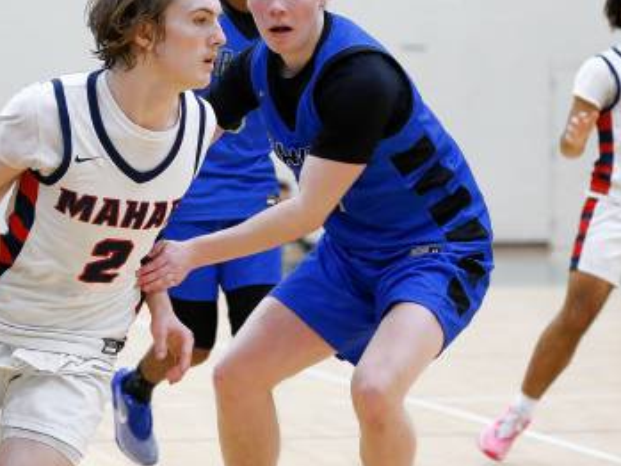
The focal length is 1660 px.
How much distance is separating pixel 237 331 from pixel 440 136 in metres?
0.94

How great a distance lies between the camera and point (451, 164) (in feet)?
13.3

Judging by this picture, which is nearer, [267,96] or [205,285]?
[267,96]

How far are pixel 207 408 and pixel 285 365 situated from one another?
391 centimetres

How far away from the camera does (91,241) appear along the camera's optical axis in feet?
11.9

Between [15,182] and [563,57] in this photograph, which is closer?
[15,182]

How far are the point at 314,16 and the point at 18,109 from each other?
2.37 ft

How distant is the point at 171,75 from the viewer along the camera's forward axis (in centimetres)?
363

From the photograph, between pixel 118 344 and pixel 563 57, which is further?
pixel 563 57

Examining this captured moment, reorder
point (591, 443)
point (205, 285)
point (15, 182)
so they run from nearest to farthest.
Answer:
point (15, 182), point (205, 285), point (591, 443)

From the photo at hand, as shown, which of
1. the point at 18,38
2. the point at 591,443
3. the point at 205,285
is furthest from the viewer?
the point at 18,38

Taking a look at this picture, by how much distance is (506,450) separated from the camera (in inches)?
253

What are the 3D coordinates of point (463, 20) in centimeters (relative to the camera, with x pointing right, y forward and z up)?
(187, 2044, 260)

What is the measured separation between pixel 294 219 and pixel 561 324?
2.93 meters

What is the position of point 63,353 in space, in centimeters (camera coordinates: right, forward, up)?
(-54, 364, -26)

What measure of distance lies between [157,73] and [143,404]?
219 centimetres

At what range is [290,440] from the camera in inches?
275

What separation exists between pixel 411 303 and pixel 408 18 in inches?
654

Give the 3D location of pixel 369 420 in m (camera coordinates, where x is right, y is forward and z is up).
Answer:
(0.13, 3.81, -0.43)

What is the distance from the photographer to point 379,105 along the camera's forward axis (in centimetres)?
373

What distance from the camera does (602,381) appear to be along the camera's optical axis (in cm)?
895

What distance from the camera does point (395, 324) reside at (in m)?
3.87

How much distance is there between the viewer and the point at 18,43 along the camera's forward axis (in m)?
19.5
